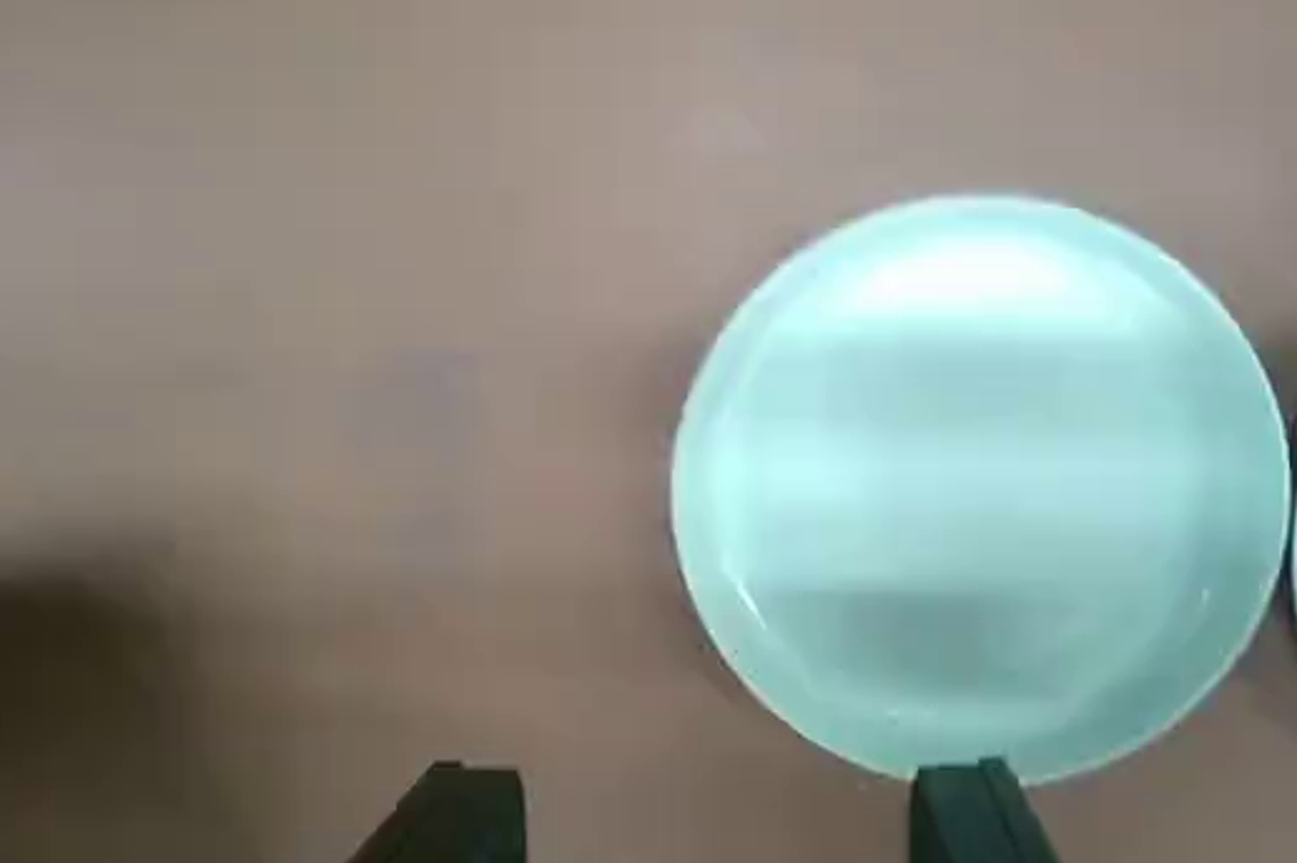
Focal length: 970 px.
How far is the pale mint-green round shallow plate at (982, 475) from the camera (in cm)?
29.7
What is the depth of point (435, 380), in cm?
32.9
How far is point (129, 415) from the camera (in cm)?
34.8
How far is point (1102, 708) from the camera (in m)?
0.315
